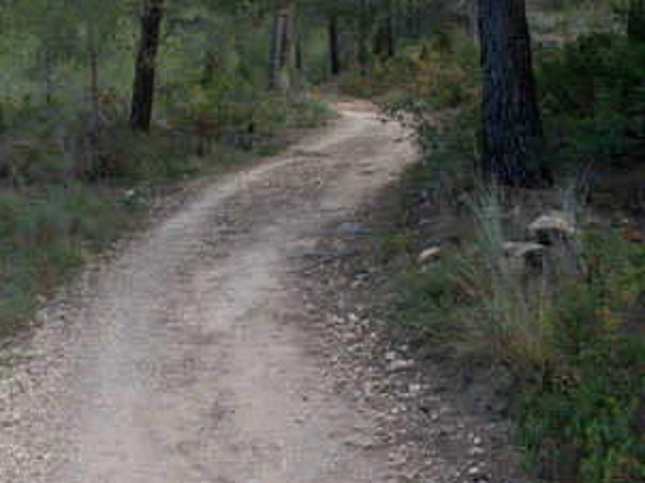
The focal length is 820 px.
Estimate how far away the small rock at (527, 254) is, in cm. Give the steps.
Endpoints: (502, 250), (545, 257)
True span ≈ 28.1 cm
Span in the image = √((545 − 502)² + (257 − 250)²) = 44 px
Depth = focal length × true span ÷ span in the image = 820 × 28.1 ÷ 44 = 523.7 cm
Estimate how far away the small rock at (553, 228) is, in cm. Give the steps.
Endpoints: (528, 229), (577, 229)
True span ≈ 33.6 cm
Span in the image = 577 − 528 = 49 px
Depth = focal length × true span ÷ span in the image = 820 × 33.6 ÷ 49 = 562.3 cm
